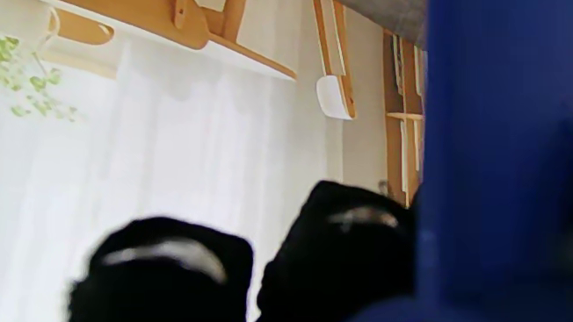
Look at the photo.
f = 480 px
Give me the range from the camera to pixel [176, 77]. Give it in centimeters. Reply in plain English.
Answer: The camera is separated from pixel [176, 77] by 41.1 cm.
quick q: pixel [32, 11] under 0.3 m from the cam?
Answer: no
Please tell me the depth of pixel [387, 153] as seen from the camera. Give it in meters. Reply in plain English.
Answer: The depth of pixel [387, 153] is 0.533 m.
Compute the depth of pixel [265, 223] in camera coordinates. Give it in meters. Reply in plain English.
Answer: The camera sees pixel [265, 223] at a depth of 0.426 m.
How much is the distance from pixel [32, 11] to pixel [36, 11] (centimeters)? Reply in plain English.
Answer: The real-world distance between pixel [32, 11] and pixel [36, 11] is approximately 0.2 cm.
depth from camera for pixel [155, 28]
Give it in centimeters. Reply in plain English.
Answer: The distance between the lens and pixel [155, 28] is 40.9 cm.
